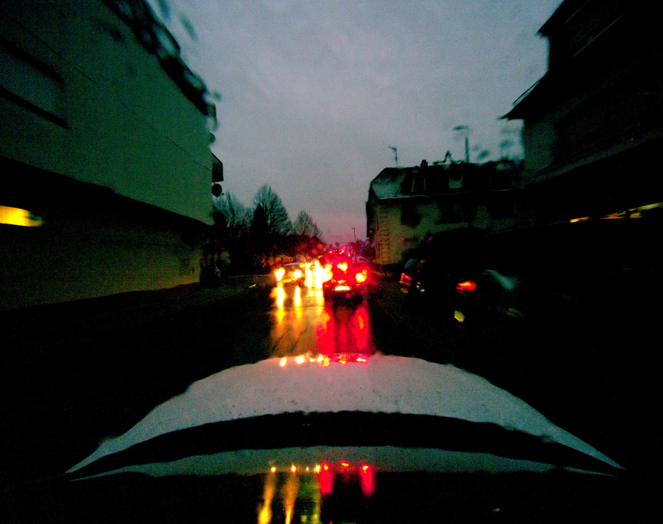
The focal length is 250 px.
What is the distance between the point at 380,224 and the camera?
2224 centimetres

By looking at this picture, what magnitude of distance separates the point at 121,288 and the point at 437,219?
68.7 feet

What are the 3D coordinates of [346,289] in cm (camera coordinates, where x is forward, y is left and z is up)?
(973, -43, -113)

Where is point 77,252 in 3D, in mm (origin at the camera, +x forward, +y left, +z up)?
(7263, 7587, 234)

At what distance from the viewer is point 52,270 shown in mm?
6618

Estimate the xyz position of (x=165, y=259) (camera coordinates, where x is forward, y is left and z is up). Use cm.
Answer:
(1107, 762, 6)

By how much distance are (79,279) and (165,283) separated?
3719 millimetres

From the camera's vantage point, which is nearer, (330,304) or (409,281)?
(409,281)

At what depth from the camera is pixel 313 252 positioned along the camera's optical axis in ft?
254

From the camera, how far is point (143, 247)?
981 centimetres

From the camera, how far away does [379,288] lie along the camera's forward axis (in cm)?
1313

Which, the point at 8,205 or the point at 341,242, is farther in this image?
the point at 341,242

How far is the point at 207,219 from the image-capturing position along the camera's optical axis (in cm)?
1328

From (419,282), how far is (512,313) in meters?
5.32

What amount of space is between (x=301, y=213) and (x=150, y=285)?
4431 cm

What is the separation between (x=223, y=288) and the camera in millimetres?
15007

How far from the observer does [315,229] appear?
52.8 metres

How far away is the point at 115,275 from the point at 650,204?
16.2 m

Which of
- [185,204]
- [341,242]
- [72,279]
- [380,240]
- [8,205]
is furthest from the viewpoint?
[341,242]

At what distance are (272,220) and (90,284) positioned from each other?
26.0 m

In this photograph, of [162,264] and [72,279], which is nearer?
[72,279]

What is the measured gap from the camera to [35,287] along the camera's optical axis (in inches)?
244

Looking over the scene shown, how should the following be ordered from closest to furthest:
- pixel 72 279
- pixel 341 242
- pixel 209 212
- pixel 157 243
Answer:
pixel 72 279 < pixel 157 243 < pixel 209 212 < pixel 341 242
